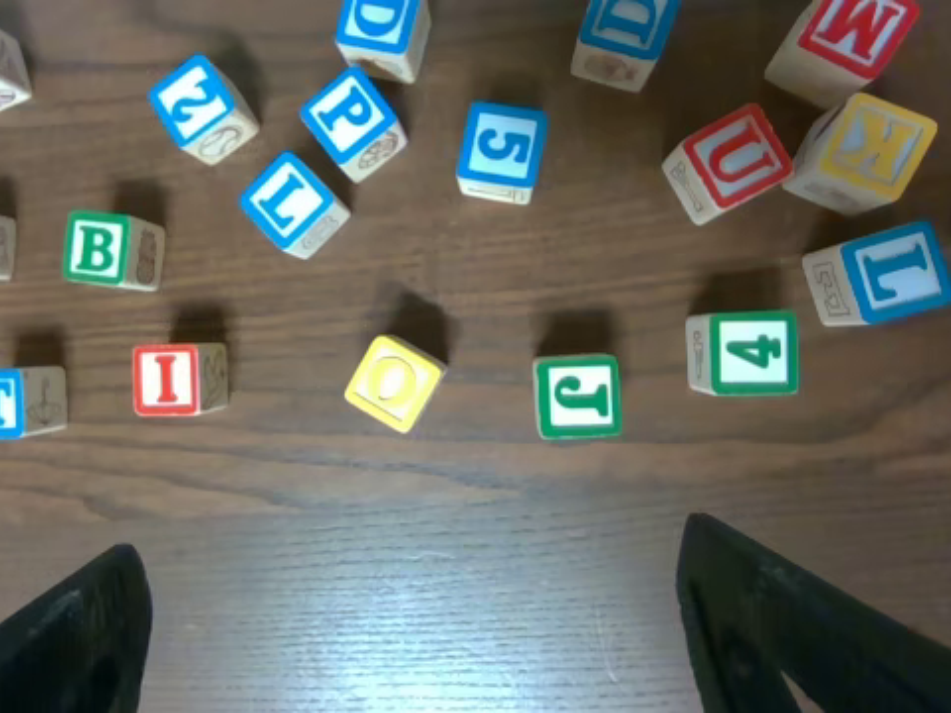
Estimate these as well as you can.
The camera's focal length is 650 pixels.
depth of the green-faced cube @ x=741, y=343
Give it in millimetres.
~233 mm.
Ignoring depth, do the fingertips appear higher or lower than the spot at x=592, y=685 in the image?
Higher.
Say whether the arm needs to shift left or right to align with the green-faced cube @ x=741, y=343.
Right.
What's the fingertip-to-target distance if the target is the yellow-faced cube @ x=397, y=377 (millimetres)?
~160 mm.
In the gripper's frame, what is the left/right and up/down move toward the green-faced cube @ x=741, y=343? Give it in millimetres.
Right 126 mm, then down 22 mm.
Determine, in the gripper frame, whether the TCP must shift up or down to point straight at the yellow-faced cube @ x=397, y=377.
Down.
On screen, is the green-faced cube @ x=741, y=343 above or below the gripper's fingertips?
Above.
